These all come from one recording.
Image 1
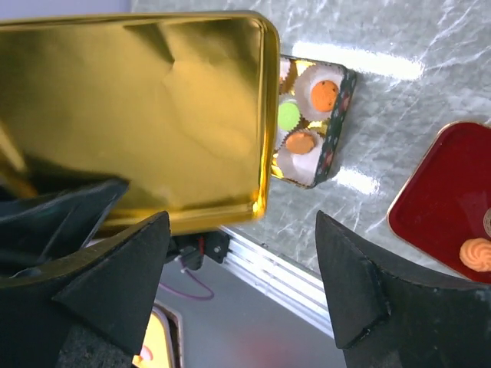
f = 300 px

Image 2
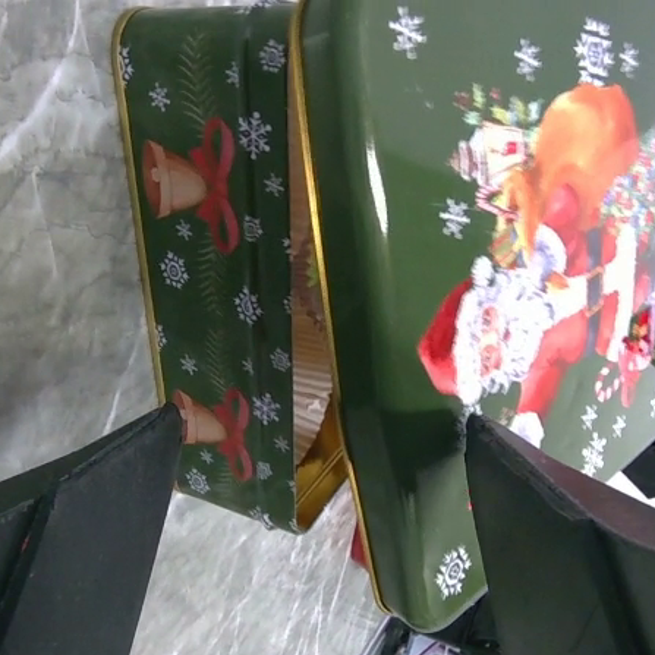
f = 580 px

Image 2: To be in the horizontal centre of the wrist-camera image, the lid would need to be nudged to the left.
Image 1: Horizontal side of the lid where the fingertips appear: right
